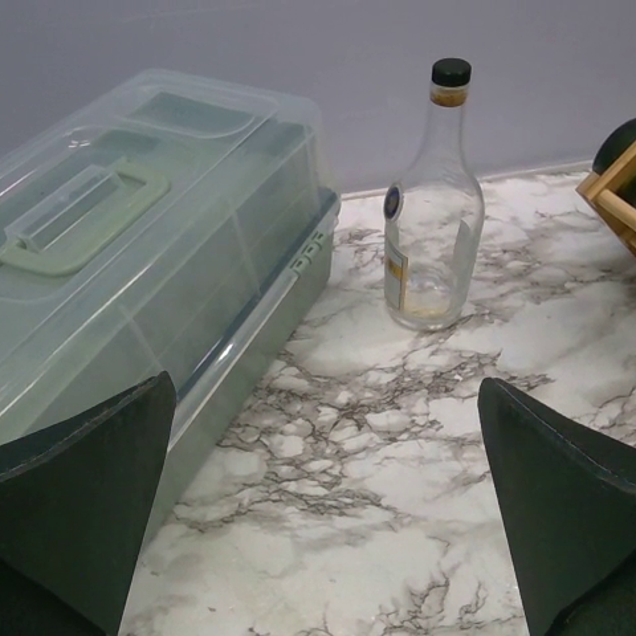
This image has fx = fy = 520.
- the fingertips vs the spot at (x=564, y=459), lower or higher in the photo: higher
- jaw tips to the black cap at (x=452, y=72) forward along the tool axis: 0.30 meters
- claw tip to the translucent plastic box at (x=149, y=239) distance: 0.23 meters
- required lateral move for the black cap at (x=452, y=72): right
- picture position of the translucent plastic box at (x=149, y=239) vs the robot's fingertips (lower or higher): higher
